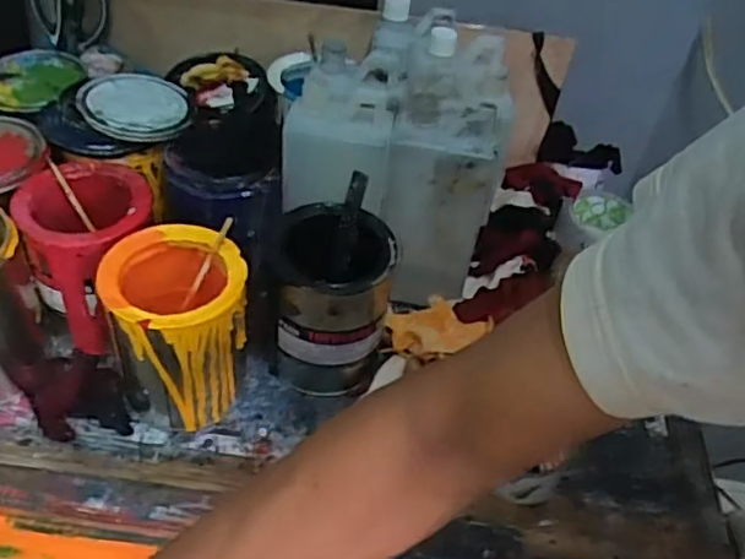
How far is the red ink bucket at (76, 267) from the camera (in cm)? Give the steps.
Edges: (86, 161), (86, 354)
Physical size: about 17.5 cm
Apparent size = 354 - 161 = 193 px
Focal length: about 690 px
Depth = focal length * physical size / apparent size = 690 * 17.5 / 193 = 62.6 cm
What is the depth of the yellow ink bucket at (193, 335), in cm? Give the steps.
Edges: (183, 223), (185, 430)
Physical size: about 17.5 cm
Apparent size = sqrt((185 - 183)^2 + (430 - 223)^2) = 207 px
Depth = focal length * physical size / apparent size = 690 * 17.5 / 207 = 58.3 cm
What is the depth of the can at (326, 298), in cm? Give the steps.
Edges: (354, 172), (352, 394)
Physical size: about 20.1 cm
Apparent size = sqrt((354 - 352)^2 + (394 - 172)^2) = 222 px
Depth = focal length * physical size / apparent size = 690 * 20.1 / 222 = 62.5 cm
